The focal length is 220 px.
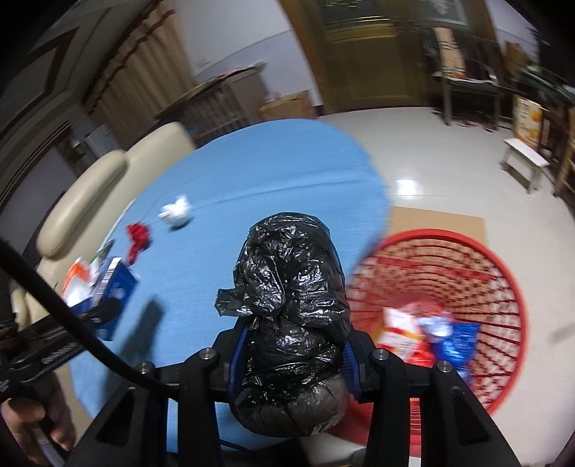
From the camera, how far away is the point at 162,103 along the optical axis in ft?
7.57

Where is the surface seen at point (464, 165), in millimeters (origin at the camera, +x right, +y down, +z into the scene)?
(1110, -563, 1010)

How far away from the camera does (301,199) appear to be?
282 millimetres

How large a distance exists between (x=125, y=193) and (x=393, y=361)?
3.220 ft

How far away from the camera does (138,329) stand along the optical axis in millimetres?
245

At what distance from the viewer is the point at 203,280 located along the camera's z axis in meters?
0.26

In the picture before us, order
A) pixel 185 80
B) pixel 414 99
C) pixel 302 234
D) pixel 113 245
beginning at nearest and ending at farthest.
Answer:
pixel 302 234
pixel 113 245
pixel 414 99
pixel 185 80

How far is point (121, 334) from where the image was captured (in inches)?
9.97

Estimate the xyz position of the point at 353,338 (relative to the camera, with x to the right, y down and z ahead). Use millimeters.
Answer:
(28, 39, 92)

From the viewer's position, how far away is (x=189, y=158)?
0.69 m

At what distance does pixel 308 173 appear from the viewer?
31.8 centimetres

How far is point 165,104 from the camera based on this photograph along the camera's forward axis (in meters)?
2.33

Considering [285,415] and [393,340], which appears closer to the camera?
[285,415]

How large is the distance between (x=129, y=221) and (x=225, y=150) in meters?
0.38

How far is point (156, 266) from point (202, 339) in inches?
7.66

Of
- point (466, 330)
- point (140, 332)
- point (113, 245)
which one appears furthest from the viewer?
point (113, 245)

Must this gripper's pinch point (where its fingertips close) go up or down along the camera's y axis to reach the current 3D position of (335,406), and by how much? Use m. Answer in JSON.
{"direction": "down", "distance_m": 0.034}

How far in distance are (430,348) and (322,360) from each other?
21.4cm

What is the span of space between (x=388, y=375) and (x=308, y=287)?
55 millimetres

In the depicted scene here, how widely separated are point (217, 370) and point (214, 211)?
31.9 cm

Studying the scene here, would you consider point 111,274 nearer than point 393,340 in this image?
Yes

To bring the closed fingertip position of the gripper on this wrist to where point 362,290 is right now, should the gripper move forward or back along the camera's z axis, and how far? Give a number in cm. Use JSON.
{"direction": "forward", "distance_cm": 12.2}

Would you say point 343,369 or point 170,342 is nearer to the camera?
point 343,369

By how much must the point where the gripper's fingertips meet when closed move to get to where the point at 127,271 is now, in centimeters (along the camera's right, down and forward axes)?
(-15.8, -1.9, 4.1)

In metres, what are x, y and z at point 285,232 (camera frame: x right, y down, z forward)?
(-0.003, -0.011, 0.121)

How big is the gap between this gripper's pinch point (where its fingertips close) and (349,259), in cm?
9.6

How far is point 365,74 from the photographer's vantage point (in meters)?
1.67
